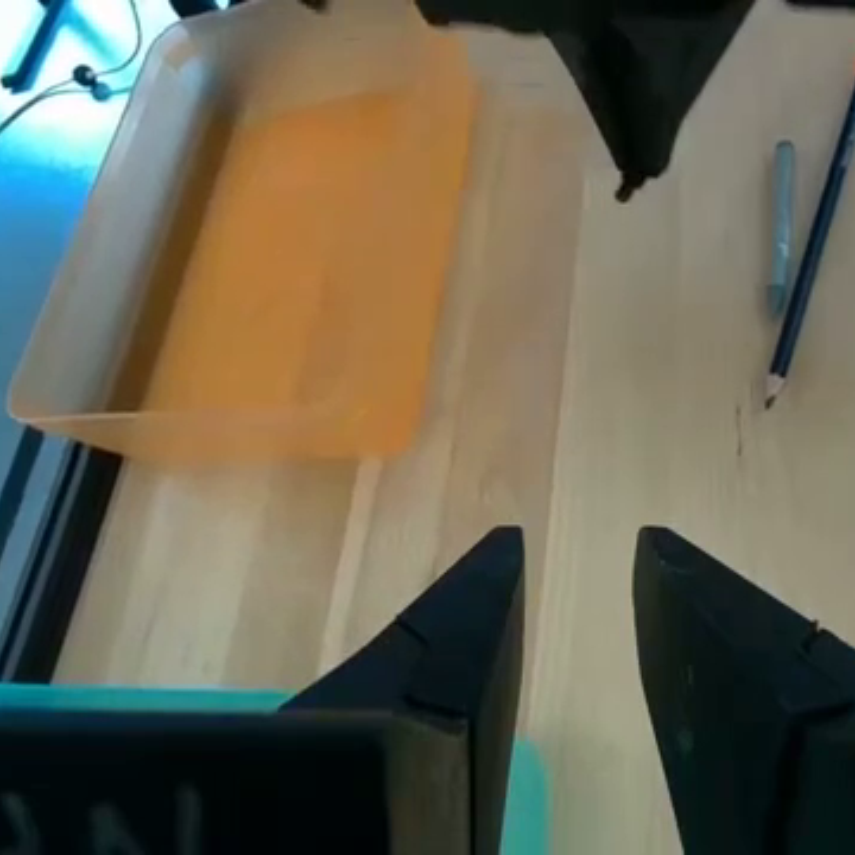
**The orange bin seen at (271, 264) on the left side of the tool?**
yes

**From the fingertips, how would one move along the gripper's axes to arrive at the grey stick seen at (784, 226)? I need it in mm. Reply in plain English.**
105 mm right, 28 mm up and 241 mm forward to reach the grey stick seen at (784, 226).

